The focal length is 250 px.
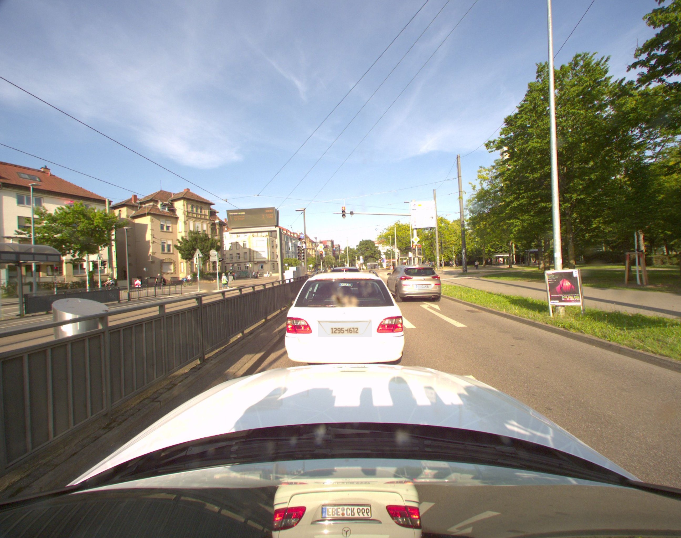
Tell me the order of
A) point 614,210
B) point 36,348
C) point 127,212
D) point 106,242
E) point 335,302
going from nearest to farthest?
point 335,302 < point 36,348 < point 614,210 < point 106,242 < point 127,212

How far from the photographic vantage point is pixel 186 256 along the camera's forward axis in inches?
1609

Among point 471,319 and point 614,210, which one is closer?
point 471,319

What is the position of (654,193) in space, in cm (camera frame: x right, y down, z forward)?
(1489, -353, 1229)

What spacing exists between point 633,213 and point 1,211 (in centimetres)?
5575

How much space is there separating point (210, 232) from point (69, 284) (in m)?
24.0

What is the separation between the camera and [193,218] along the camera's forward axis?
48873 mm

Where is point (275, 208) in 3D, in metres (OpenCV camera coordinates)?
(-2.37, -1.96, 8.62)

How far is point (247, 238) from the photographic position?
245ft

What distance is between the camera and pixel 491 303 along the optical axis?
359 inches

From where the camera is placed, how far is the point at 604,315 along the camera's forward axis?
19.9 ft

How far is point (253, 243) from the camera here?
73973mm

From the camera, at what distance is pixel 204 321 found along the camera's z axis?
12.4ft

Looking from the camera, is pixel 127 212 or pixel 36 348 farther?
pixel 127 212

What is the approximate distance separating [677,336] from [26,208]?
53144 millimetres

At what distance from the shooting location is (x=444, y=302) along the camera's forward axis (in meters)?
10.7

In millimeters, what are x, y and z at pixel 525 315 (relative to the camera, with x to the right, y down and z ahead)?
(4873, 1287, 6909)

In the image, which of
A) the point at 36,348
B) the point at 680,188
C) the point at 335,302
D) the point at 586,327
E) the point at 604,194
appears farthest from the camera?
the point at 604,194

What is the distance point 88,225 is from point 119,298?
19.5 m

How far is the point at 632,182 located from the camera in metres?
10.9

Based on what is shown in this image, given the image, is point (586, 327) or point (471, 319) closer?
point (586, 327)

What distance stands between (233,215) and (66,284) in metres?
36.9

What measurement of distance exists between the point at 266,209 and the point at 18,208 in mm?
43405
